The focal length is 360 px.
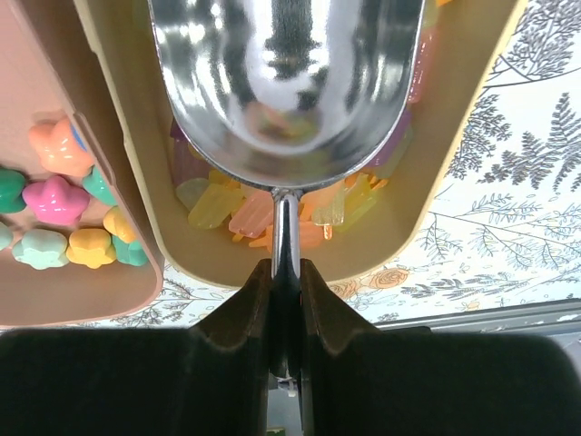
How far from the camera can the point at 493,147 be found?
17.3 centimetres

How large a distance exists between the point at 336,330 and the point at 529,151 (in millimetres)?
160

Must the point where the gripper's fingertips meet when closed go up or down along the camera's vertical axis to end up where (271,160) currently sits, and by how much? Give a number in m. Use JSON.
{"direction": "up", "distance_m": 0.040}

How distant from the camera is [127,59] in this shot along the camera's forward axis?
8.9 centimetres

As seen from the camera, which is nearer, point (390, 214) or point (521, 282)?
point (390, 214)

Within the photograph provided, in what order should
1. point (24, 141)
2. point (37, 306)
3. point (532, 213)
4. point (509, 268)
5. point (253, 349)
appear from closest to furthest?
point (253, 349) < point (24, 141) < point (37, 306) < point (532, 213) < point (509, 268)

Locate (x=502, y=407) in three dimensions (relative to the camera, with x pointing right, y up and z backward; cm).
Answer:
(1.8, -1.6, -3.0)

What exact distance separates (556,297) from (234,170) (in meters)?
0.329

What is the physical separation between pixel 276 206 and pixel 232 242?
4.3 centimetres

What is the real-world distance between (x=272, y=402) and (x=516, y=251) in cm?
34.9

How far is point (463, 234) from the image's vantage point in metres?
0.225

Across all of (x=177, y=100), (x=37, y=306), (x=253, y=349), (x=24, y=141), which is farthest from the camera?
(x=37, y=306)

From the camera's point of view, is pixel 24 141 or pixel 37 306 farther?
pixel 37 306

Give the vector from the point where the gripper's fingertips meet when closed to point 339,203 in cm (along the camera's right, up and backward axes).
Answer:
(2.3, 2.7, -1.0)

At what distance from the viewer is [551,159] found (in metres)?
0.184

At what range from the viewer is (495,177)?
0.189 metres

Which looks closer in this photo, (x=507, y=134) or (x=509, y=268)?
(x=507, y=134)

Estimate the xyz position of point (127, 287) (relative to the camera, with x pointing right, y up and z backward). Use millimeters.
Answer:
(-80, -32, -173)

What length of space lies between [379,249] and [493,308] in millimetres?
218

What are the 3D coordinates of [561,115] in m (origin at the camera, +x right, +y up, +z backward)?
(0.125, 0.049, -0.163)

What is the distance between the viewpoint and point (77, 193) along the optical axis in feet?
0.502

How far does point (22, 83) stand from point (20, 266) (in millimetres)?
95

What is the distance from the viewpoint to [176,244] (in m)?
0.136

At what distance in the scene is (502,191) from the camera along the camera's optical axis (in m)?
0.198

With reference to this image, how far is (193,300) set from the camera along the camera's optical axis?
24.7 centimetres

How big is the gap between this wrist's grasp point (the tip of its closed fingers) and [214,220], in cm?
3.6

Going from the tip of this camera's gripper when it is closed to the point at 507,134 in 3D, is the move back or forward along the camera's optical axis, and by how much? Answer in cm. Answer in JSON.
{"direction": "forward", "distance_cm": 1.9}
